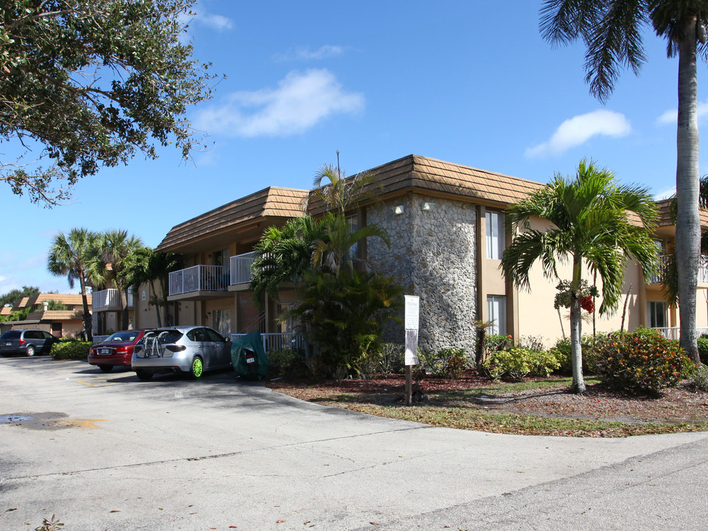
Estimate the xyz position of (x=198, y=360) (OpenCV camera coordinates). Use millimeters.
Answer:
(-4264, 2597, 16678)

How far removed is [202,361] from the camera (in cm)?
1691

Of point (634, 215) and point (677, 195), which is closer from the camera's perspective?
point (677, 195)

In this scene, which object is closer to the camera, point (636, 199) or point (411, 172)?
point (636, 199)

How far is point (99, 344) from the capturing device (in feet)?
67.1

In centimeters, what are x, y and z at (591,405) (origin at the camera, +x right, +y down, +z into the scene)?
(435, 256, 1084)

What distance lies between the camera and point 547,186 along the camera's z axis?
12.3 metres

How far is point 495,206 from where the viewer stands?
1727 cm

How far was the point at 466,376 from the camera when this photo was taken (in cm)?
1543

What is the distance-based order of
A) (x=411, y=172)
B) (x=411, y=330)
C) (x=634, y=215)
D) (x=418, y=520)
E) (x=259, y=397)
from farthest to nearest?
(x=634, y=215) > (x=411, y=172) > (x=259, y=397) > (x=411, y=330) > (x=418, y=520)

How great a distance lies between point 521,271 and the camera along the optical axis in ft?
40.2

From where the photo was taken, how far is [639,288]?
22.3 metres

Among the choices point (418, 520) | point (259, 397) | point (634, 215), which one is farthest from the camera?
point (634, 215)

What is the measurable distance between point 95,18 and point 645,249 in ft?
33.5

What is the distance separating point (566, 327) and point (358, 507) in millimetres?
15454

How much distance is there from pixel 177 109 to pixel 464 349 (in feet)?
31.9

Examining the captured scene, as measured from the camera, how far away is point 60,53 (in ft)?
29.9

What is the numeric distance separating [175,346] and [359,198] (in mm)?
6347

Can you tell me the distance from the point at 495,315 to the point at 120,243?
76.7 feet

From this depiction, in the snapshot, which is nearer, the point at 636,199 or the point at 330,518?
the point at 330,518

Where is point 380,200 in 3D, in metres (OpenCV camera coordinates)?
(0.71, -1.76, 16.23)

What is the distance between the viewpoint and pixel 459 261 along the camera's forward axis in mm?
16401

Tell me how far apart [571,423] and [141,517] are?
6811 mm
